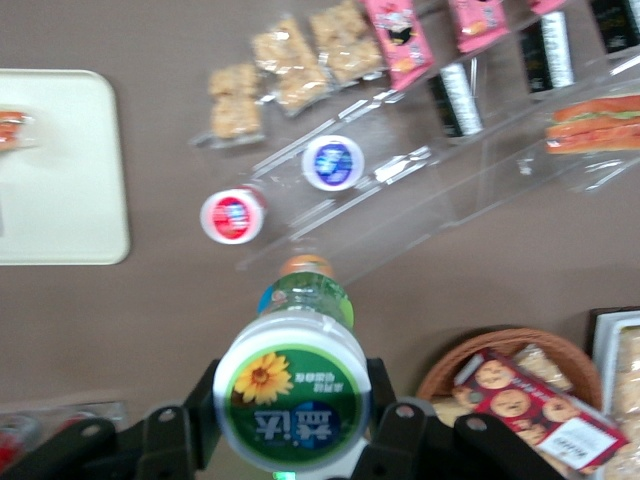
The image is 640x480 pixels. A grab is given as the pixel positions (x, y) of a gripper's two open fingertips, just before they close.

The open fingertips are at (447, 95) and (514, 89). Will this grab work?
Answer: No

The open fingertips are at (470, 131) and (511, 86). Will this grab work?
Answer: No

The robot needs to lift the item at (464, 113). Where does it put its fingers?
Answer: [[424, 116], [480, 98]]

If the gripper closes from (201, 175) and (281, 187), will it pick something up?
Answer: No

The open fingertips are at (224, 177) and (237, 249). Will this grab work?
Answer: Yes

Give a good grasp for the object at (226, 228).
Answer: [[214, 184], [261, 240]]

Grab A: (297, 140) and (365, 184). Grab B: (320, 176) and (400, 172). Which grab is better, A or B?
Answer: A

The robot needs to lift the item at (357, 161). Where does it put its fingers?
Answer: [[322, 197], [341, 128]]

